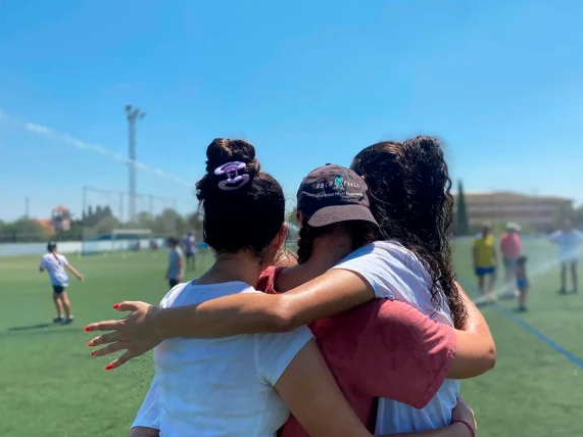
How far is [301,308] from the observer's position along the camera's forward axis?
150 centimetres

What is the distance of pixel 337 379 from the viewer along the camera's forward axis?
1563mm

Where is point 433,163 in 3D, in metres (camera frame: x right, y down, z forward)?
(0.48, -0.19, 1.95)

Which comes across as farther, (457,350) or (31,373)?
(31,373)

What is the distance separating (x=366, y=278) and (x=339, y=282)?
0.08 meters

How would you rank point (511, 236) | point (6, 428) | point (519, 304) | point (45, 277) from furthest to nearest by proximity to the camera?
1. point (45, 277)
2. point (511, 236)
3. point (519, 304)
4. point (6, 428)

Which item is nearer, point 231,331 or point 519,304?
point 231,331

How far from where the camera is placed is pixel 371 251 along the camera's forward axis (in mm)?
1697

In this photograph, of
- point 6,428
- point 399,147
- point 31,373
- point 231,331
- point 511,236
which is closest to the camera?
point 231,331

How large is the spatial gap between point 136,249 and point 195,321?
5165 cm

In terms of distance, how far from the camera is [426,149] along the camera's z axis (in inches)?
77.1

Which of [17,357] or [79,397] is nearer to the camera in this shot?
[79,397]

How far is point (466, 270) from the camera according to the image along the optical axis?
25546 millimetres

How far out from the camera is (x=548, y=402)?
19.1ft

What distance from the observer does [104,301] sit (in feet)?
47.2

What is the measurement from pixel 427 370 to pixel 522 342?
8131 millimetres

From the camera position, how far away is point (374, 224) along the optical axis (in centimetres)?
180

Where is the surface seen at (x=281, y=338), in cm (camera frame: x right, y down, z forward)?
(-3, 32, 154)

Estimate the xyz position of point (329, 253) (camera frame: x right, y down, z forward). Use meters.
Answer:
(0.12, 0.11, 1.80)

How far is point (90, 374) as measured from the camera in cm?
714

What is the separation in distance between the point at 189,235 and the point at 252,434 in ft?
87.6

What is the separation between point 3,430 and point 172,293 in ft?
14.8

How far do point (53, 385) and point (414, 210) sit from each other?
19.9 feet
